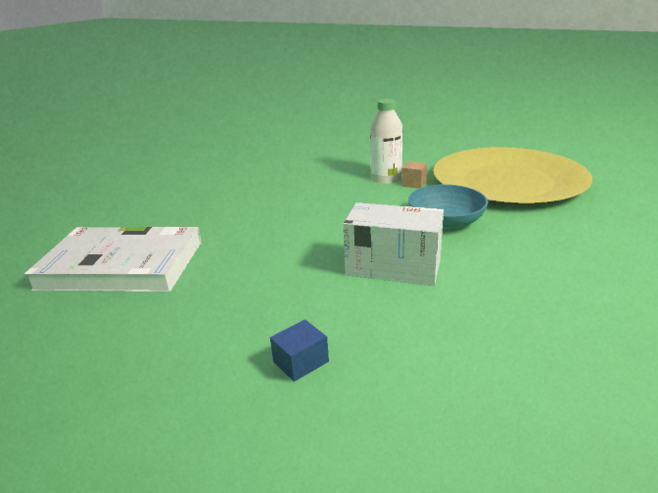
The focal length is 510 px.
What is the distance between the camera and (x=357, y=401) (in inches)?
18.62

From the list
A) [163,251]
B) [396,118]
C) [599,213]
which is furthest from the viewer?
[396,118]

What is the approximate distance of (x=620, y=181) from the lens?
880 millimetres

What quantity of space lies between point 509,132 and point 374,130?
0.425 metres

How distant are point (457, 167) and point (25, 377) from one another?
754mm

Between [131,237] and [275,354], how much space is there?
0.342 meters

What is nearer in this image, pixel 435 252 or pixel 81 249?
pixel 435 252

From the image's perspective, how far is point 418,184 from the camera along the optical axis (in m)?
0.895

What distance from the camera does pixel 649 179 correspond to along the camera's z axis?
880 mm

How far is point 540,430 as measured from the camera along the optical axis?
1.421 feet

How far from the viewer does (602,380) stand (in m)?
0.480

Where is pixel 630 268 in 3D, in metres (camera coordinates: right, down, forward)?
(0.383, 0.028, 0.642)

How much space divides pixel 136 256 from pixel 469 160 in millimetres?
631

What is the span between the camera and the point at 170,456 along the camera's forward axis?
43.1 cm

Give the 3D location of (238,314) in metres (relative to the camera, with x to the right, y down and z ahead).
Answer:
(-0.108, 0.081, 0.601)

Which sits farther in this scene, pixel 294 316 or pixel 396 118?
pixel 396 118

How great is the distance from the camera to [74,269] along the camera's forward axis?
661 millimetres
